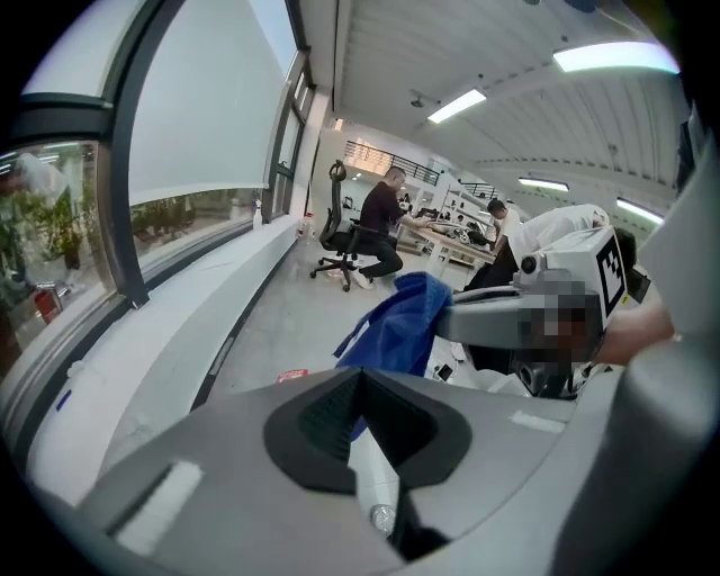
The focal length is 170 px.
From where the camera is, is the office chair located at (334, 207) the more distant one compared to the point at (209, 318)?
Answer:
yes
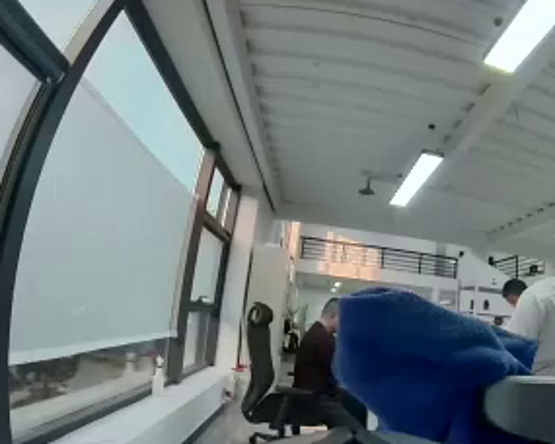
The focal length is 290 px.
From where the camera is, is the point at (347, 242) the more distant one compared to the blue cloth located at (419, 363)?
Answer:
yes
